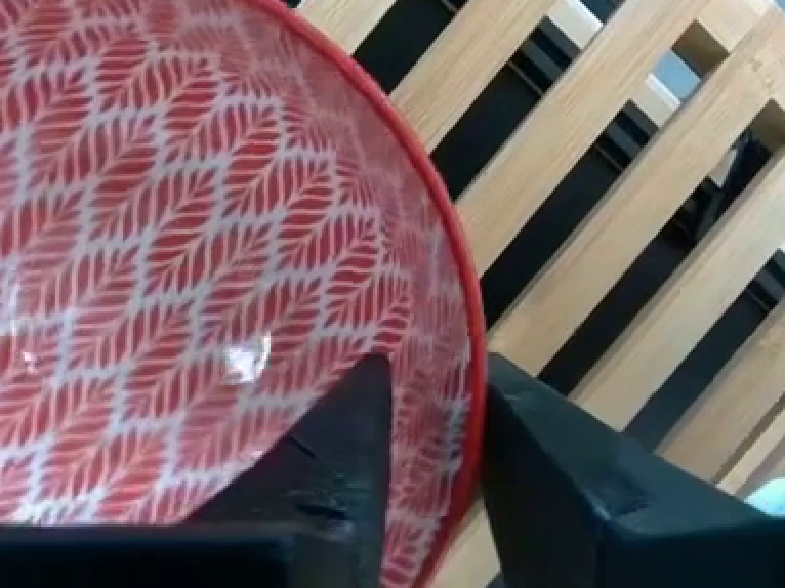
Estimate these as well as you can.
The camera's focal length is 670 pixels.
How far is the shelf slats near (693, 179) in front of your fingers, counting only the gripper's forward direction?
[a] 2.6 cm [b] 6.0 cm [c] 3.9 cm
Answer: [b] 6.0 cm
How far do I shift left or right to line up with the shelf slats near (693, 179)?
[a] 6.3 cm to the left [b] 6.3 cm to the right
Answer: [b] 6.3 cm to the right
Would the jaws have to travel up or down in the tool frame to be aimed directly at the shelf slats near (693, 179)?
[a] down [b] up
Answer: [b] up
